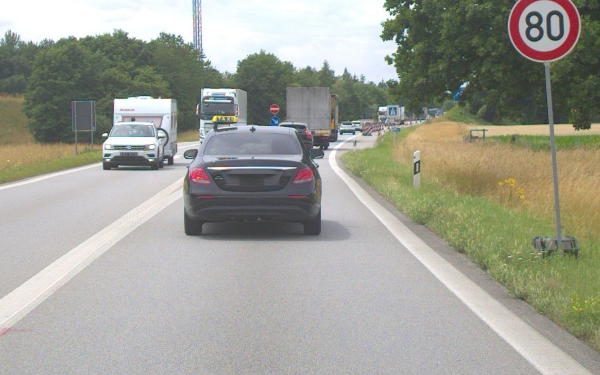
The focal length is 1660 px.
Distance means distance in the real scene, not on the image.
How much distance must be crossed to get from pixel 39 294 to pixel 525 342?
15.9 ft

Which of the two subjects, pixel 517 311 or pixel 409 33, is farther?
pixel 409 33

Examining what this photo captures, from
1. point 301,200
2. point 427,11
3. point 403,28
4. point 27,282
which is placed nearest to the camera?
point 27,282

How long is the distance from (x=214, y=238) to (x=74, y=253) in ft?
9.93

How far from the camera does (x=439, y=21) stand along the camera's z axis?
132 feet

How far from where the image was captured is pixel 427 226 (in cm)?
2455

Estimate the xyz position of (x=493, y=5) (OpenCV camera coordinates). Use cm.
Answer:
(443, -415, 3808)

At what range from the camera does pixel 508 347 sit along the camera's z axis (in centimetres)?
1128

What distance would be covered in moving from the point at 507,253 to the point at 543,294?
3.51 metres

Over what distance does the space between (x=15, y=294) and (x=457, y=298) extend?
3.86 metres

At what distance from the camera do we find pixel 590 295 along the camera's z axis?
43.7 ft

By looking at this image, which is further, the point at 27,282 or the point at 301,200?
the point at 301,200

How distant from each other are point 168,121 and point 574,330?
45611 millimetres

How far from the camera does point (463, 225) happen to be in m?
22.3

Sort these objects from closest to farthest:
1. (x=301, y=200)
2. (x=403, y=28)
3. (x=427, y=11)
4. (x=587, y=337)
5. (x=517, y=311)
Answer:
(x=587, y=337) < (x=517, y=311) < (x=301, y=200) < (x=427, y=11) < (x=403, y=28)

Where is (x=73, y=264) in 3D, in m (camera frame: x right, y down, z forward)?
(-2.40, 0.81, 17.63)

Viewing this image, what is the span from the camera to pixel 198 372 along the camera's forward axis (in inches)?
395

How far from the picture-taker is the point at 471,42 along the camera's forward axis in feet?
126

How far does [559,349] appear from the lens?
1127 centimetres

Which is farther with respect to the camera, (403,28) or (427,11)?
(403,28)

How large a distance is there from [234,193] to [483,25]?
1873cm

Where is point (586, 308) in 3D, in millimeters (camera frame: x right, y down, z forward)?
(2120, 886, 12399)

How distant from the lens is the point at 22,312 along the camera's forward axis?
43.5ft
